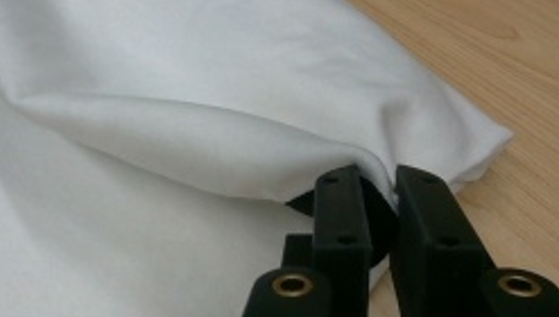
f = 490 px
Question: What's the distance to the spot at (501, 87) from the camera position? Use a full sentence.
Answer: The estimated depth of the spot at (501, 87) from the camera is 218 mm.

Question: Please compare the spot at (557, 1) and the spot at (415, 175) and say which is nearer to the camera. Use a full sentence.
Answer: Of the spot at (557, 1) and the spot at (415, 175), the lower depth value goes to the spot at (415, 175).

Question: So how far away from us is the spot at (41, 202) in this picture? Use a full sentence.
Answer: The camera is separated from the spot at (41, 202) by 188 mm.

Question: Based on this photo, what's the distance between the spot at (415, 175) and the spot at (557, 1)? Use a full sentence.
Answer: The estimated distance from the spot at (557, 1) to the spot at (415, 175) is 214 mm.

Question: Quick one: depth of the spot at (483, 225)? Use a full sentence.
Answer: The z-distance from the camera to the spot at (483, 225) is 178 mm.

